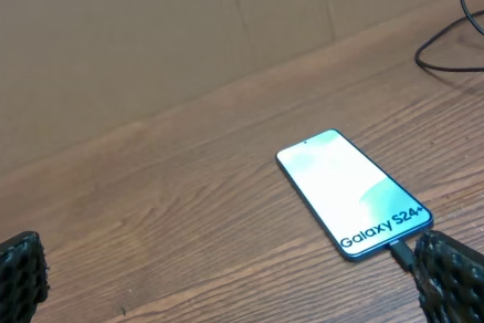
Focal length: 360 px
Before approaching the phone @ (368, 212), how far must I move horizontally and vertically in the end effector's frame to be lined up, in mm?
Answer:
right by 122 millimeters; down by 120 millimeters
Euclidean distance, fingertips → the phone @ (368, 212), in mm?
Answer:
about 234 millimeters
